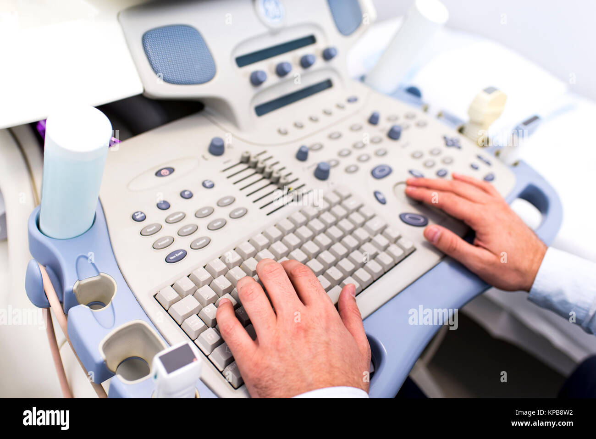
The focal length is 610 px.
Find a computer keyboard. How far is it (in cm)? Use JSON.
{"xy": [298, 239], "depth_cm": 66.0}
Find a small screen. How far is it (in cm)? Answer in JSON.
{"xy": [274, 51], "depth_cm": 82.9}
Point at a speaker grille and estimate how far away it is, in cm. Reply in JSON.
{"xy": [179, 55], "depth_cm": 74.0}
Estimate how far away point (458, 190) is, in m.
0.750
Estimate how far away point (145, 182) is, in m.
0.685
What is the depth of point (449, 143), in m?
0.848
